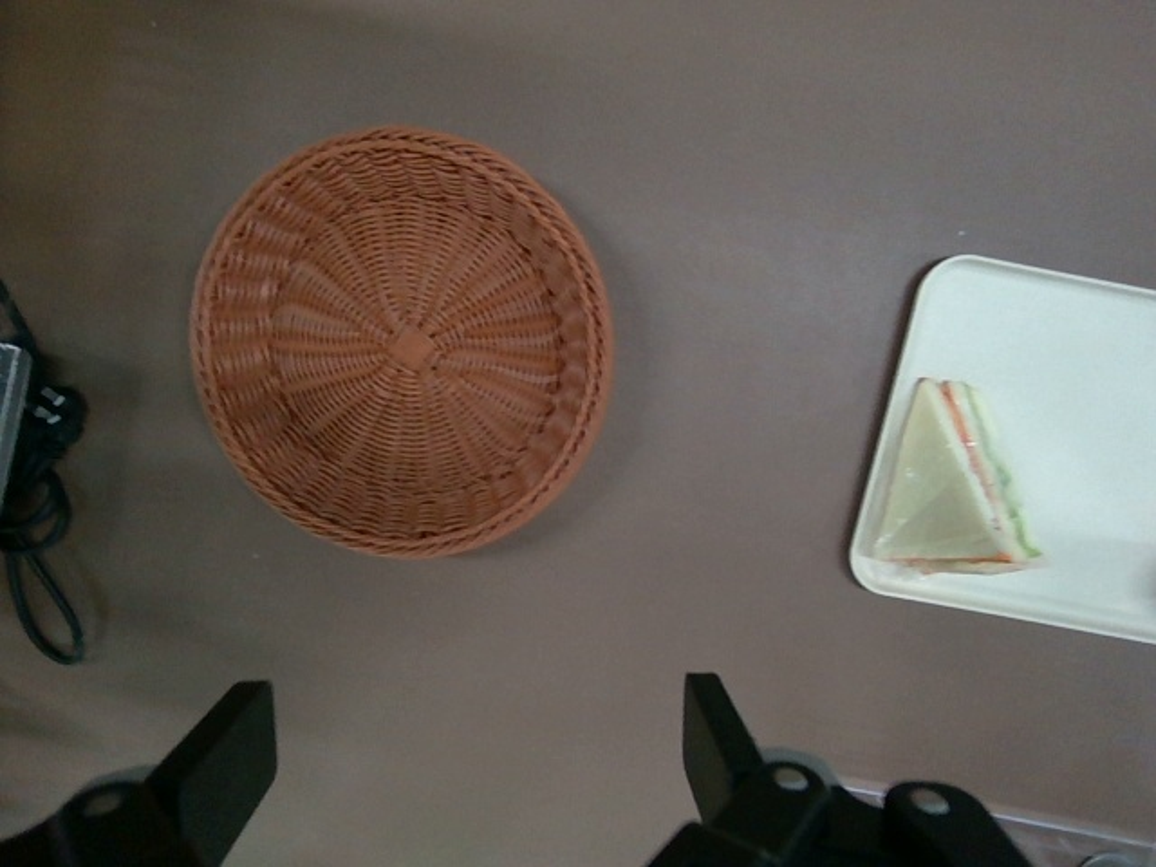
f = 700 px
- the basket near 403,316 measured width: 291 mm
- the basket near 403,316 range from camera: 519 mm
